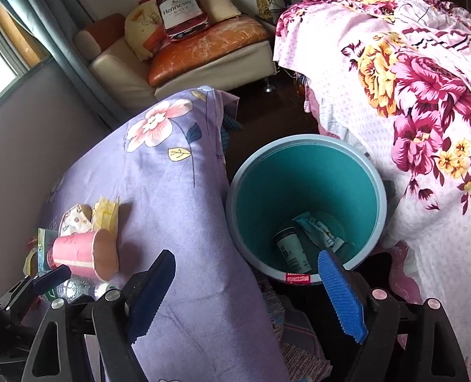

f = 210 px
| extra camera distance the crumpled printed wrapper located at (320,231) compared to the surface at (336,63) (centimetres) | 14.7 |
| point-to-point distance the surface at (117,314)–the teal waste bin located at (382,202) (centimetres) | 30.0 |
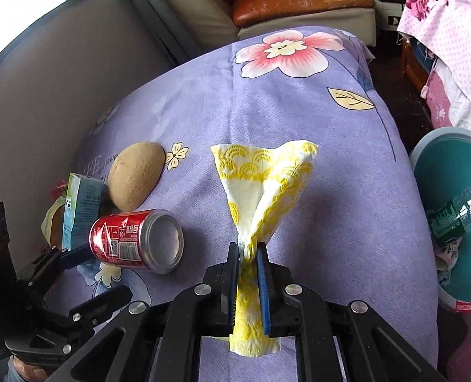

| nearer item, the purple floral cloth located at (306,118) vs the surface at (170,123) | purple floral cloth located at (306,118) |
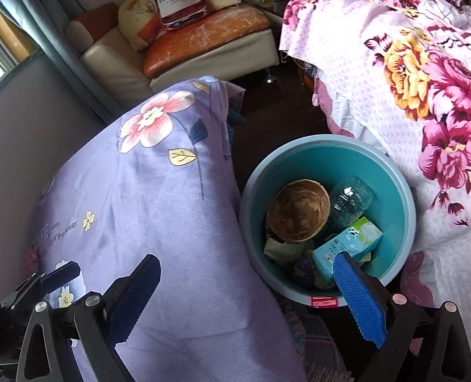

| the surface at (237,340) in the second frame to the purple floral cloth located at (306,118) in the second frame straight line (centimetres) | 19.3 |
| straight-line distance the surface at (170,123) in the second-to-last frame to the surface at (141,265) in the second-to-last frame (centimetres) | 20.8 |
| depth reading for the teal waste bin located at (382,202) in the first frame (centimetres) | 23.6 |
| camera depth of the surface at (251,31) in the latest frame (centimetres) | 75.4 |
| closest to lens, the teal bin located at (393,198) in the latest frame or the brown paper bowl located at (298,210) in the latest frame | teal bin |
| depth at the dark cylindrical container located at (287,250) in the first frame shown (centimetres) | 44.7 |
